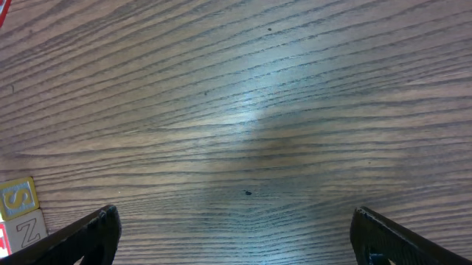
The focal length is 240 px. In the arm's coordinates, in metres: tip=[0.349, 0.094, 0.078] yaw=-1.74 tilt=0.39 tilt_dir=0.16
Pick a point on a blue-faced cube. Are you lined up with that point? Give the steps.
Blue-faced cube: at (18, 199)
Where the gripper would land: (249, 171)
Error right in the image: about -0.191 m
Error up in the image: about -0.029 m
Image right, in the arm's axes = (cos(yaw), sin(yaw)) = (cos(-1.74), sin(-1.74)) = (-0.168, -0.986)
Image up, in the arm's axes = (-sin(yaw), cos(yaw)) = (0.986, -0.168)
Move = error right * image right + error up * image up = -0.191 * (-0.168, -0.986) + (-0.029) * (0.986, -0.168) = (0.003, 0.193) m
Goal = tip + move = (0.349, 0.094) + (0.003, 0.193) = (0.352, 0.287) m
Distance to move = sqrt(0.003^2 + 0.193^2) = 0.193 m
Lined up (within 0.02 m)? 0.193 >= 0.02, so no
